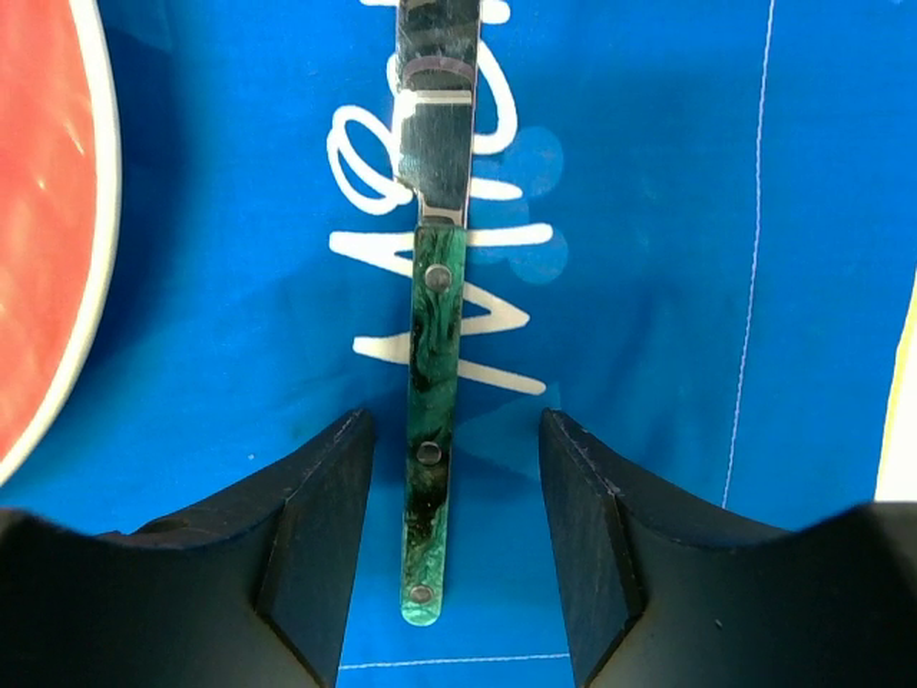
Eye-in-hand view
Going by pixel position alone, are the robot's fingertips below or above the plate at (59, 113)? Below.
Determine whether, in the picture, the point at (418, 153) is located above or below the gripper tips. Above.
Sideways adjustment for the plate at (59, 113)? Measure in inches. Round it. Left by 3 inches.
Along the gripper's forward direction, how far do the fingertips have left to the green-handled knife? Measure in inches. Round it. Approx. 2 inches.
